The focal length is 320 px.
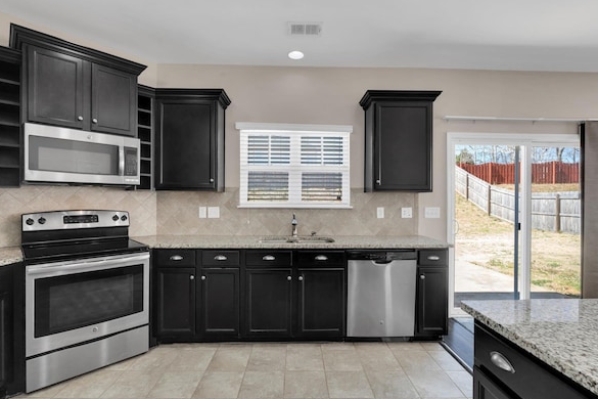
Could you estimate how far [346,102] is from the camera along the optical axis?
12.1 ft

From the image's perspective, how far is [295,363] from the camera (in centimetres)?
264

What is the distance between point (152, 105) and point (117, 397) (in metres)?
2.51

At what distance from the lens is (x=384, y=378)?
96.3 inches

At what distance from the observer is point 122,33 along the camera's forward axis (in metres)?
2.99

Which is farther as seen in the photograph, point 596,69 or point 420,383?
point 596,69

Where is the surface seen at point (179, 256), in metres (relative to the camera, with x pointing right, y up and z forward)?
(-1.10, -0.52, 2.93)

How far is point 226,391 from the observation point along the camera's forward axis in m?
2.26

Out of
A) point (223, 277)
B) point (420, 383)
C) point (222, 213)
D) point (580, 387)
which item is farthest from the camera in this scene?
point (222, 213)

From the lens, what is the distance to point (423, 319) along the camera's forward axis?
3.04 metres

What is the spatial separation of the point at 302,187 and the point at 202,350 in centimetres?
192

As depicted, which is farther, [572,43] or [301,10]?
[572,43]

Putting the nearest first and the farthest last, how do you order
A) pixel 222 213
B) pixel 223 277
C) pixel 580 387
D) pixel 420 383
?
pixel 580 387 < pixel 420 383 < pixel 223 277 < pixel 222 213

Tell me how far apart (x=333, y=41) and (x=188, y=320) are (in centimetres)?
298

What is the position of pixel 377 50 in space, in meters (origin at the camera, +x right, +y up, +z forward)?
(0.81, 1.53, 3.29)

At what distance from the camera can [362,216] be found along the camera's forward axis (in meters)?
3.68

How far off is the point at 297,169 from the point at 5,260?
2.60 meters

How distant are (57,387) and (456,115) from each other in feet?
14.7

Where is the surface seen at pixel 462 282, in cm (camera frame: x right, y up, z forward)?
(196, -100, 385)

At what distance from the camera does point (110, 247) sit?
2.67 m

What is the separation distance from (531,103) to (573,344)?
377 cm

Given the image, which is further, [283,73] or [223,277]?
[283,73]

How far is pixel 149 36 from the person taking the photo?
3.03 metres
